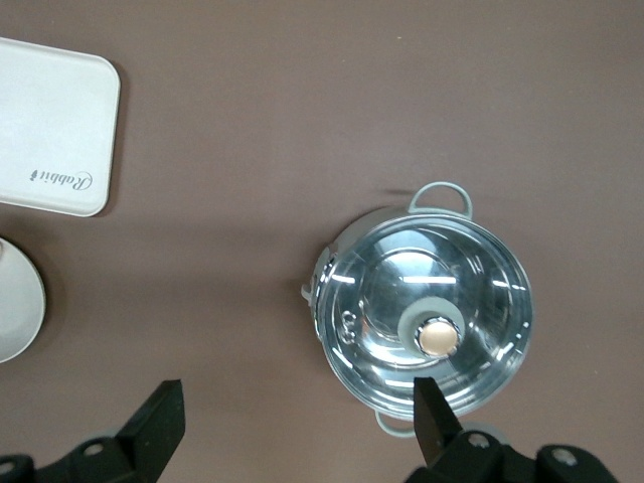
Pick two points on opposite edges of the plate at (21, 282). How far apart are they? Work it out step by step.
Actual span ≈ 14.7 cm
Edge pixels: (22, 253), (22, 351)
Span in pixels = 351 - 253 = 98 px
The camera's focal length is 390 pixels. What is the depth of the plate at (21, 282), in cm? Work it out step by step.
Depth = focal length × actual span / span in pixels = 390 × 14.7 / 98 = 58.5 cm
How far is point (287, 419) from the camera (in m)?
0.598
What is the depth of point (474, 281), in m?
0.506
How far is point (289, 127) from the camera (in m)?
0.542
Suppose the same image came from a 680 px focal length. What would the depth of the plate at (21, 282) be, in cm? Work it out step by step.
Depth = focal length × actual span / span in pixels = 680 × 14.7 / 98 = 102.0 cm
